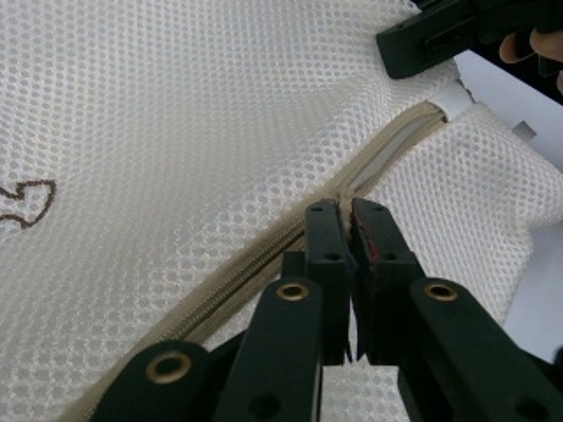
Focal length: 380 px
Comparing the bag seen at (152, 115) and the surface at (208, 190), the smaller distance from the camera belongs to the surface at (208, 190).
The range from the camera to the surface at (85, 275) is 0.119 metres.
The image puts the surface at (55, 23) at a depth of 0.193 metres.
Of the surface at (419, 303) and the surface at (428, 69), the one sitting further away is the surface at (428, 69).
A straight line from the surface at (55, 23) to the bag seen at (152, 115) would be 0.066 metres long.
